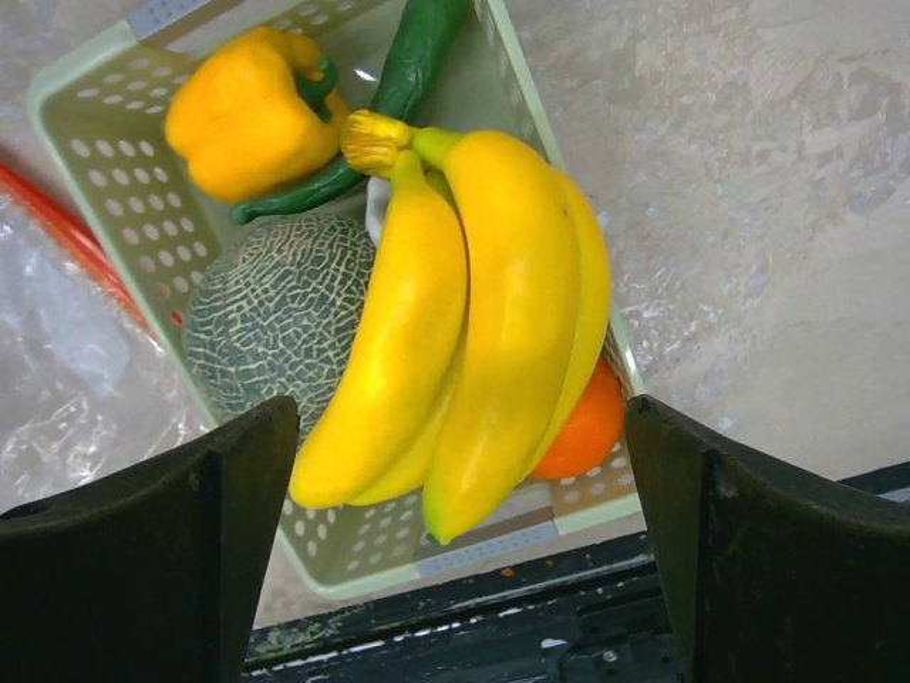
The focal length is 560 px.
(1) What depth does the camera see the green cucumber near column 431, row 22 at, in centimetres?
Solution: The green cucumber near column 431, row 22 appears at a camera distance of 26.4cm.
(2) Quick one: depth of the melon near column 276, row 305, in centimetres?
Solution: In camera coordinates, the melon near column 276, row 305 has a depth of 22.6cm.
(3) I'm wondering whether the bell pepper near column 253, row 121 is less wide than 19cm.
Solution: yes
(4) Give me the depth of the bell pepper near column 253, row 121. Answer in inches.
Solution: The bell pepper near column 253, row 121 is at a depth of 9.8in.
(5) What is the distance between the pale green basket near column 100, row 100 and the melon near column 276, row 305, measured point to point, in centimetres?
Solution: The vector from the pale green basket near column 100, row 100 to the melon near column 276, row 305 has a length of 14.3cm.
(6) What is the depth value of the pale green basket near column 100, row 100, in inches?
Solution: The range from the camera to the pale green basket near column 100, row 100 is 10.3in.
